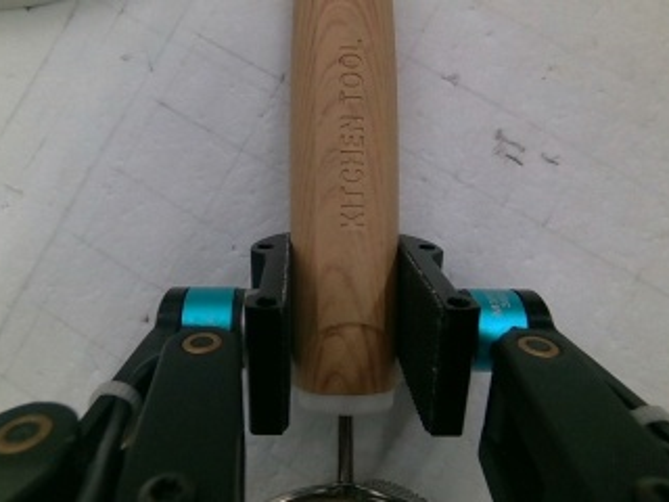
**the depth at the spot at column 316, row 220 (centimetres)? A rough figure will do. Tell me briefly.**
Estimated at 8 centimetres.

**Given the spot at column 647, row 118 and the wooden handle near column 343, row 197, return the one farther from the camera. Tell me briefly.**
The spot at column 647, row 118, it's more distant.

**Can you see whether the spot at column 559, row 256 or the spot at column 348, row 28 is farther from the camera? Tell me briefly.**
The spot at column 559, row 256 is the more distant one.

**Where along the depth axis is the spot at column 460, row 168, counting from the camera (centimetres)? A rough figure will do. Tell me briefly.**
I'd say 11 centimetres.

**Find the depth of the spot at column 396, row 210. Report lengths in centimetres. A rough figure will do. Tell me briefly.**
That's 9 centimetres.

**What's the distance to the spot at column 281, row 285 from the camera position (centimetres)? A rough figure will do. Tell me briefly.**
Approximately 7 centimetres.

